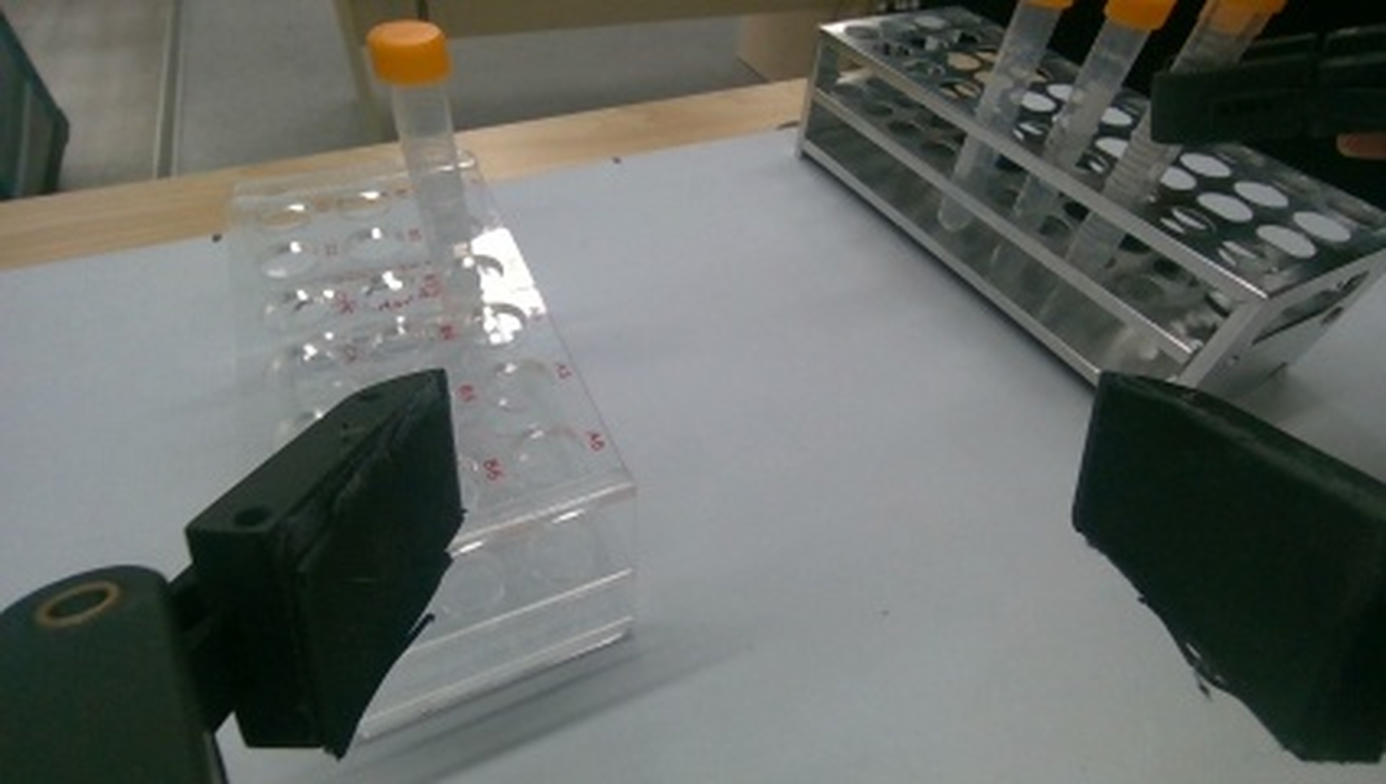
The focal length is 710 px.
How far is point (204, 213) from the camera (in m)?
0.371
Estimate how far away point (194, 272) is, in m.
0.304
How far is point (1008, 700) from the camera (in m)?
0.201
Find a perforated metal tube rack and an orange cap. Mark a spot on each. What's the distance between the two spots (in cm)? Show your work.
Perforated metal tube rack: at (1250, 256), depth ≈ 23.7 cm
Orange cap: at (406, 44), depth ≈ 19.3 cm
Offset in the image plane ≈ 27.0 cm
Depth offset = 23.7 − 19.3 = 4.4 cm
Total distance = √(offset in the image plane² + depth offset²) = √(27.0² + 4.4²) = 27.4 cm
